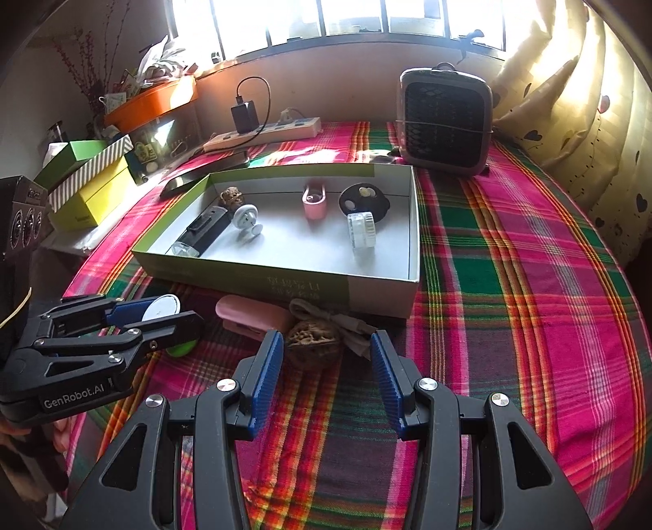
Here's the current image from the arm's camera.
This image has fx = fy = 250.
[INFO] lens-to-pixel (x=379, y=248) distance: 192 mm.
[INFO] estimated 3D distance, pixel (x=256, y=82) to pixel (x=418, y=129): 479 mm.
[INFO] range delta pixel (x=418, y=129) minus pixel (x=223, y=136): -228 mm.
